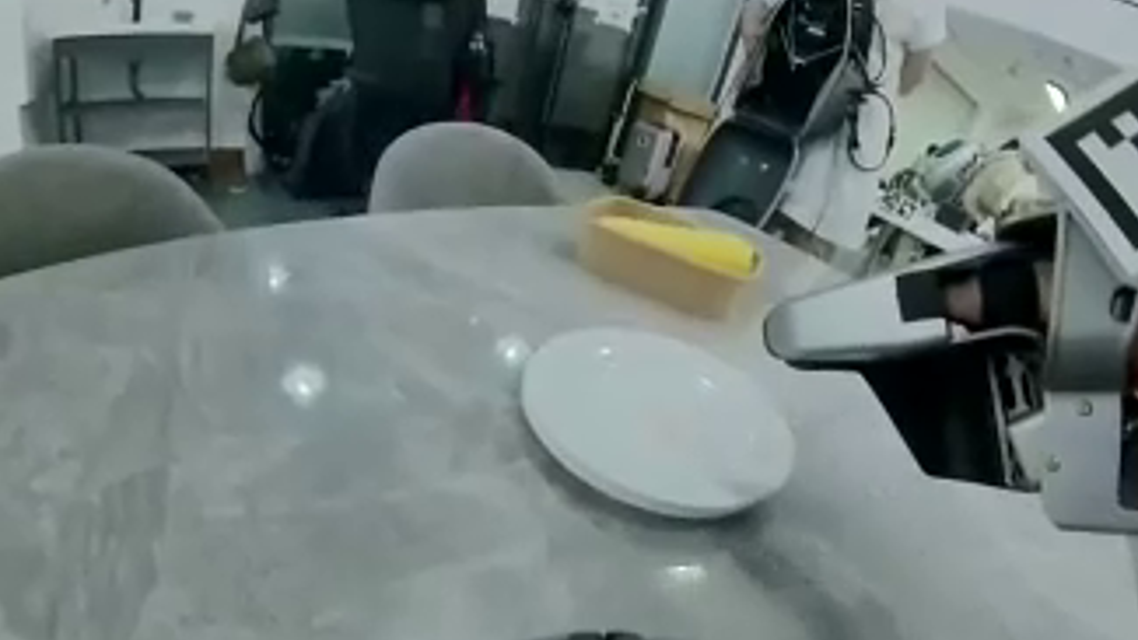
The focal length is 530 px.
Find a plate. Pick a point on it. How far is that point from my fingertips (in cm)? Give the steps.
Where the fingertips would meet: pixel (631, 623), depth ≈ 11.0 cm
Plate: pixel (660, 421), depth ≈ 30.7 cm
Forward = object depth - fingertip depth = 30.7 - 11.0 = 19.7 cm
Right of the fingertips ≈ 3.0 cm
Down from the fingertips ≈ -3.0 cm
Total distance = √(forward² + right² + down²) = √(19.7² + 3.0² + (-3.0)²) = 20.2 cm
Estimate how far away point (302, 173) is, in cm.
220.4
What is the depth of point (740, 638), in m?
0.205
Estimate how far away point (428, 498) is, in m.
0.224
